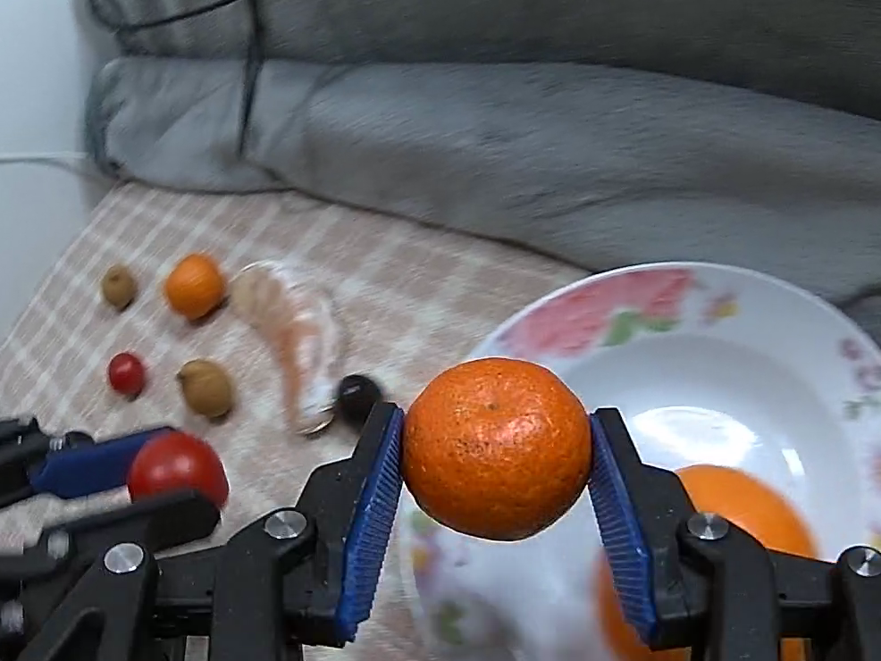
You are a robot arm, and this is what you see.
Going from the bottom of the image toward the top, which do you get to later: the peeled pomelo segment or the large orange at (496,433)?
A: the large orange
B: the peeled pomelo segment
B: the peeled pomelo segment
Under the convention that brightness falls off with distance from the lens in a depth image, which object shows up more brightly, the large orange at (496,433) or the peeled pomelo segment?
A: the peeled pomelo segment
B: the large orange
B: the large orange
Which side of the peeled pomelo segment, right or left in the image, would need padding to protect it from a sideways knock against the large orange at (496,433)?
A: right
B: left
A: right
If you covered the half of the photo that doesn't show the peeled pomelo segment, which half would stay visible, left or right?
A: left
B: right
A: left
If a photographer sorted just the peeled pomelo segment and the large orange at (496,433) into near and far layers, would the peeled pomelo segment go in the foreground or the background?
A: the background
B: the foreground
A: the background
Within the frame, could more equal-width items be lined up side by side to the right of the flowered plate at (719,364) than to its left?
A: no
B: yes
A: no
